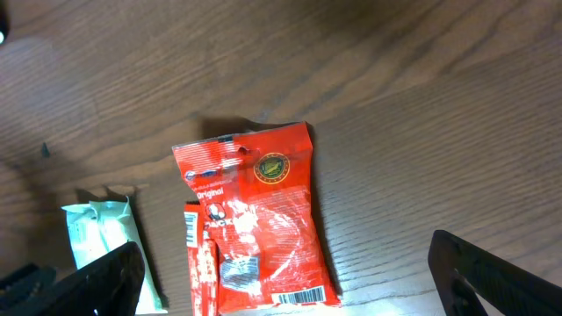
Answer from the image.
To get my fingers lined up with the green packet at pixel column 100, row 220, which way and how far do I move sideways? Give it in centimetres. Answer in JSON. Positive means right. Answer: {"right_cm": -17.6}
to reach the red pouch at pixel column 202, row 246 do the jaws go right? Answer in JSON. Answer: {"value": false}
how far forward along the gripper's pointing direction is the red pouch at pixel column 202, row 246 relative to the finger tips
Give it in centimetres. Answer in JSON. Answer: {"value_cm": 13.8}
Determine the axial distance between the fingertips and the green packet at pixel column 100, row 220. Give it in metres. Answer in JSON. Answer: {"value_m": 0.153}
